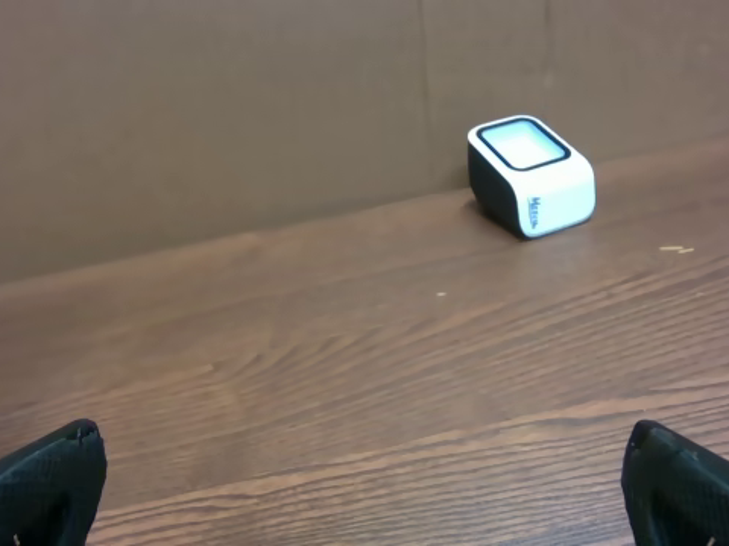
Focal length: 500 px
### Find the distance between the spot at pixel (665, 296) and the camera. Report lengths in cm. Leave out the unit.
38.8

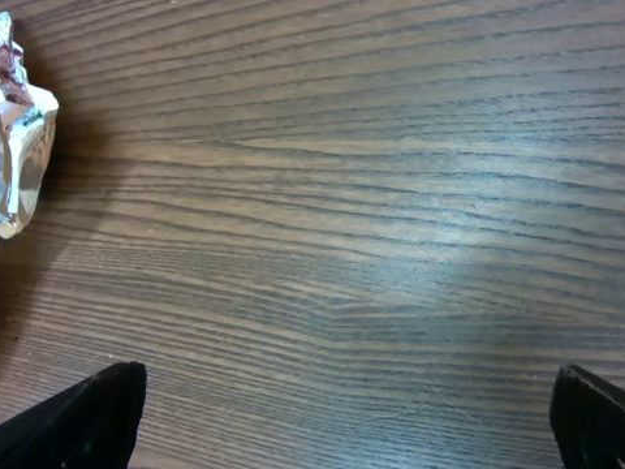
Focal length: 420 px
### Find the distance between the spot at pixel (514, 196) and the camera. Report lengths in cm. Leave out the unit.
16.8

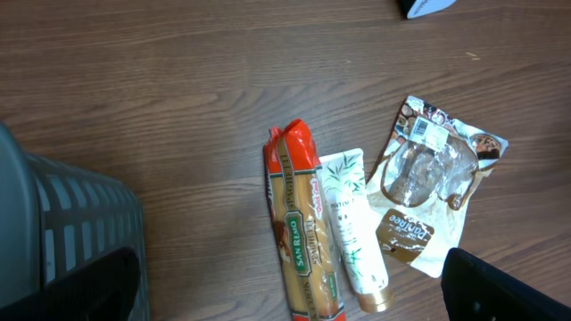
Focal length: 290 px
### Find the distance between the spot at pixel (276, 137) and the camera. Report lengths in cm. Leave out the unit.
38.0

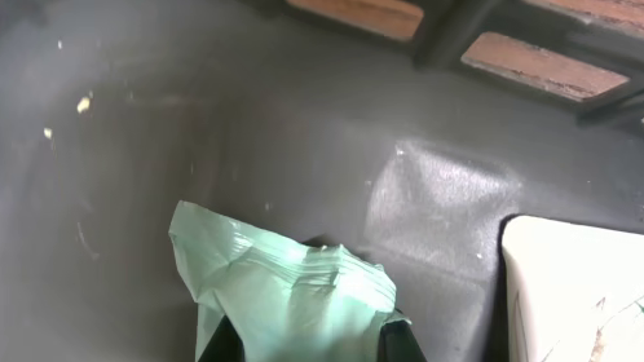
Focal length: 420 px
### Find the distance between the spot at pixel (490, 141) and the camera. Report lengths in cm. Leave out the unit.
9.4

